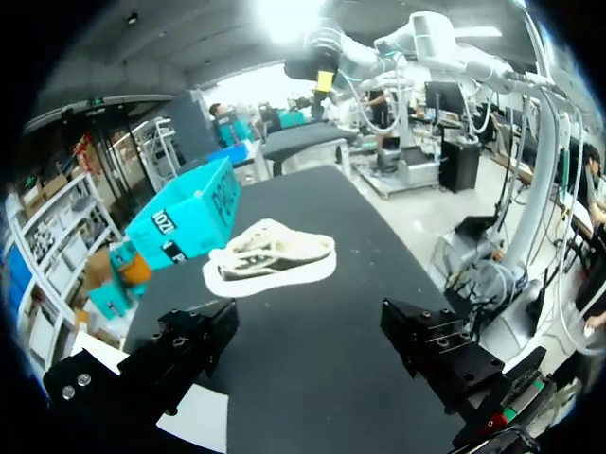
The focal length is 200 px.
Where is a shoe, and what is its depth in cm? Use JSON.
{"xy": [272, 255], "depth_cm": 30.9}
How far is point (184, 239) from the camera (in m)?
0.44
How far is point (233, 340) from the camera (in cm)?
27.9
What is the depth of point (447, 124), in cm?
157.8
